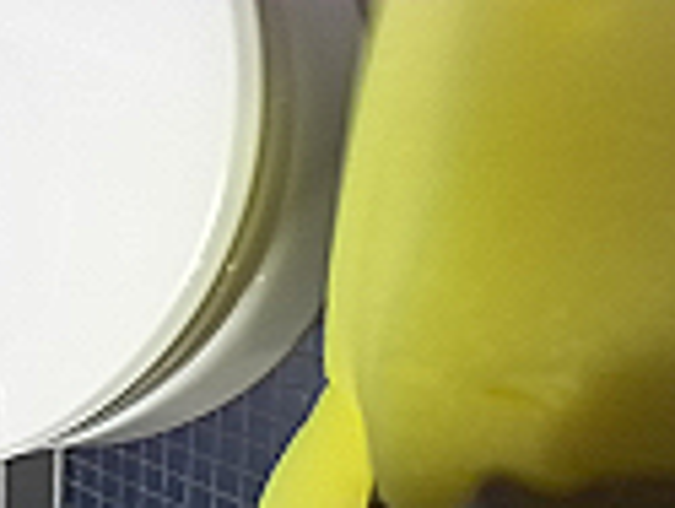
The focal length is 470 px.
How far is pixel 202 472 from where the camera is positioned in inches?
29.75

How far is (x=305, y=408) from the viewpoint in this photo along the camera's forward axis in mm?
664

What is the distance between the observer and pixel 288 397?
678 millimetres

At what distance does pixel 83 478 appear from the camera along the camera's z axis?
0.88 meters

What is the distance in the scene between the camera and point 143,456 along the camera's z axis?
80.8 centimetres

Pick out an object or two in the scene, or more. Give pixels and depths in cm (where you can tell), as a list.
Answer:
- dark blue mosaic floor (207, 451): 74.8 cm
- sponge (585, 235)
- lid (72, 224)
